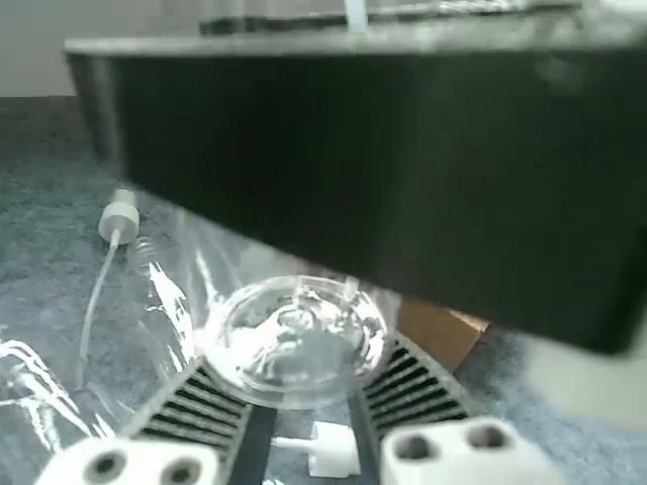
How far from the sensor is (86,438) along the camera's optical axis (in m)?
0.20

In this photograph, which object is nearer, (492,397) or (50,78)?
(492,397)

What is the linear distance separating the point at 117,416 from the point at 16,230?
148mm

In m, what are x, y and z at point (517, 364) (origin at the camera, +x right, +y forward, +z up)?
(0.127, 0.302, -0.080)

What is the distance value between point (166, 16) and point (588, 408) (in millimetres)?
466

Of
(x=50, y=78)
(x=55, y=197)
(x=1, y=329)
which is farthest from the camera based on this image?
(x=50, y=78)

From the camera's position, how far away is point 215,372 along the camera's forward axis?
0.10m

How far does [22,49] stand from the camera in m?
0.38

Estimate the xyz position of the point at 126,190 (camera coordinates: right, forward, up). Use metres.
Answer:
(-0.147, 0.342, 0.039)

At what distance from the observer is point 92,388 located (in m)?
0.22

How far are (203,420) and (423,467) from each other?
4.2 centimetres

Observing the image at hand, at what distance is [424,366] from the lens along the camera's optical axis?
0.324 ft

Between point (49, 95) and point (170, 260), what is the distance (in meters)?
0.24

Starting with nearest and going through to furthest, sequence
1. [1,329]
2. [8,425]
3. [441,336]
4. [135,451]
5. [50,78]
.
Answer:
[135,451]
[8,425]
[1,329]
[441,336]
[50,78]

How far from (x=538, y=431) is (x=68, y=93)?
0.46 m

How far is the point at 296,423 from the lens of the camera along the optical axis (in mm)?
232

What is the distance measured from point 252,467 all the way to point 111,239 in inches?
9.14

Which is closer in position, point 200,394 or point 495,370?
point 200,394

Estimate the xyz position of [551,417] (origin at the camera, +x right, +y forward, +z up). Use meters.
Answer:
(0.137, 0.275, -0.105)

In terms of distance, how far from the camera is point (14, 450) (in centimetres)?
19.1

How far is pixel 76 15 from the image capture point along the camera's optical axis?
0.39 meters

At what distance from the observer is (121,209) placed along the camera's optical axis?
29.2cm
